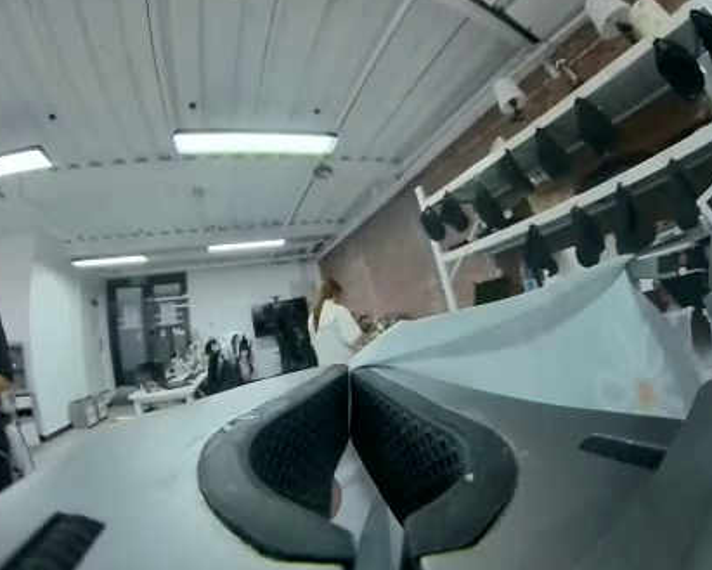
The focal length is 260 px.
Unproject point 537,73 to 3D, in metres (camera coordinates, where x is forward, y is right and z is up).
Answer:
(1.303, 1.359, 1.454)

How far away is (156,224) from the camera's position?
10.242ft

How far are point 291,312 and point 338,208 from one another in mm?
2059

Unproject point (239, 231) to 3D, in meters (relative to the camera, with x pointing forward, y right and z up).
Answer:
(3.974, -1.896, 0.839)

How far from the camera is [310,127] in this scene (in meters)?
2.058

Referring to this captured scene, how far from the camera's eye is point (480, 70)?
5.472 feet

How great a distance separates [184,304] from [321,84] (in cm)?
443.5

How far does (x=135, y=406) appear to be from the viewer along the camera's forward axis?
183.6 cm

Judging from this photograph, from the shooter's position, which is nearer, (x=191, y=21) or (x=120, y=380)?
(x=191, y=21)

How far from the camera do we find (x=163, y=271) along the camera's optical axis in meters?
4.263

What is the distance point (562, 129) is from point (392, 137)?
6.023 feet

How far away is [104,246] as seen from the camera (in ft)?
10.196

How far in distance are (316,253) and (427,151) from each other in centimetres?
318.9

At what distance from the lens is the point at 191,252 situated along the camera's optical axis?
4.010 meters

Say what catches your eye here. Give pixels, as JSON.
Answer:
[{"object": "tablecloth", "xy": [560, 335]}]

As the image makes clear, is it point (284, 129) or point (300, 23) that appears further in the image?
point (284, 129)

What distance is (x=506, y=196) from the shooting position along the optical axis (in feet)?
5.311

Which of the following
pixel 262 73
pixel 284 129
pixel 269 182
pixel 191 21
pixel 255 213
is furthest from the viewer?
pixel 255 213
